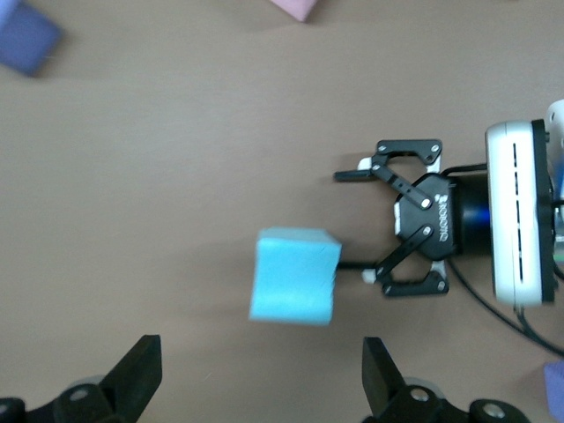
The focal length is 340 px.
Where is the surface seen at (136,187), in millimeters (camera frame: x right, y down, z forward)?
(-157, -30, 360)

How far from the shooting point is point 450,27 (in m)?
0.358

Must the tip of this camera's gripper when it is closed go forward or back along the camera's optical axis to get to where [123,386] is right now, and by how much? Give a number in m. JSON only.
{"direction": "back", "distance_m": 0.049}

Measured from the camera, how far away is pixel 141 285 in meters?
0.371

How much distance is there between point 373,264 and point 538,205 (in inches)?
5.75

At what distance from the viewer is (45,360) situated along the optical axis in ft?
1.228

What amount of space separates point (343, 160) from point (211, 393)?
11.87 inches

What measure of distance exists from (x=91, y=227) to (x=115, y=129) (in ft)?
0.354

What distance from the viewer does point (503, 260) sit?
22.4cm

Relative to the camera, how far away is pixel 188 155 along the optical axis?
0.360 meters

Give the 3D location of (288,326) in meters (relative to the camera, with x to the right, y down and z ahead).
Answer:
(0.004, 0.125, 0.384)

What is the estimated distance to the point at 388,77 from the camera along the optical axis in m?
0.361

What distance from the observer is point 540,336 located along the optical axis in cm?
39.6

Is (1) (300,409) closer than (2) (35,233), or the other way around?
(2) (35,233)

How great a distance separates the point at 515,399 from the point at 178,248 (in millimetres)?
434

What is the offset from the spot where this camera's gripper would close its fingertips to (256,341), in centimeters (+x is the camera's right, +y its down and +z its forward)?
(-2.2, 8.0, 22.0)

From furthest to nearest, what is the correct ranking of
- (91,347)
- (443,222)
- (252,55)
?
1. (91,347)
2. (252,55)
3. (443,222)

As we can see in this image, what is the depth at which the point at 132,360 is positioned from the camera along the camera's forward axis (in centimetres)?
12.5

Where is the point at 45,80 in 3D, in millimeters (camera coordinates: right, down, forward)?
(-243, -137, 344)

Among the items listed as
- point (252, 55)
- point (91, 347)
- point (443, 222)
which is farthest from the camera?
point (91, 347)

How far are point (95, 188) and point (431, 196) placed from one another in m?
0.336

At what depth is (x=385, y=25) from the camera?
1.165 ft

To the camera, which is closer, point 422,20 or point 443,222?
point 443,222

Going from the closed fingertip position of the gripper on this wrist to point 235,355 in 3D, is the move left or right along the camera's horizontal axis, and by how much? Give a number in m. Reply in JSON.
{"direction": "left", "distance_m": 0.045}

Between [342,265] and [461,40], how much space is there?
270 millimetres

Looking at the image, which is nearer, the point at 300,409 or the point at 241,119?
the point at 241,119

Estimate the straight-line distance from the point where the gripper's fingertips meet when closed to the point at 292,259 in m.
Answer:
0.098
